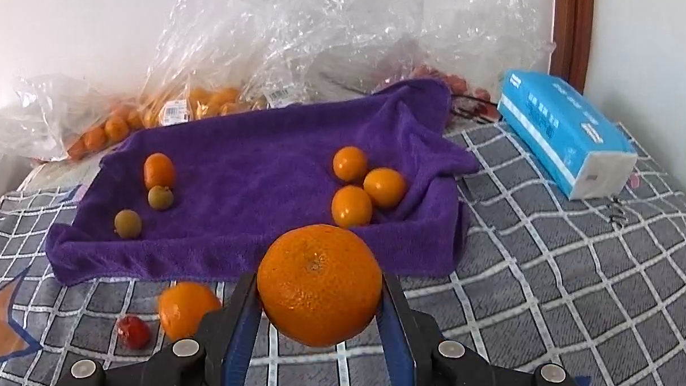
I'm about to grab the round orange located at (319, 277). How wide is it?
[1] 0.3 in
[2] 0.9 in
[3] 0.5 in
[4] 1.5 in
4
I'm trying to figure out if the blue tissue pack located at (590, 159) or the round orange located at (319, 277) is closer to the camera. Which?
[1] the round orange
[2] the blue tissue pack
1
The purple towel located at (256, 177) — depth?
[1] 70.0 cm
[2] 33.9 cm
2
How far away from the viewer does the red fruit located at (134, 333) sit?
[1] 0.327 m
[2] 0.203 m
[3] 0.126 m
2
